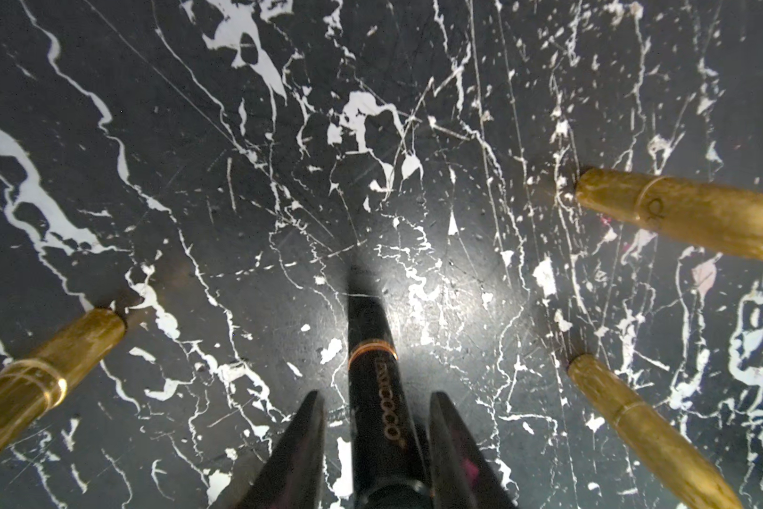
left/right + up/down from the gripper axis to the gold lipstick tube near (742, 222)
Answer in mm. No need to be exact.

Slide 99 mm right and 51 mm up.

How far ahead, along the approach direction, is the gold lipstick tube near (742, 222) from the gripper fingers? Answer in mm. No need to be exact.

It's 16 mm.

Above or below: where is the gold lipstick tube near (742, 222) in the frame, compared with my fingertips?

The gold lipstick tube near (742, 222) appears above the fingertips in the frame.

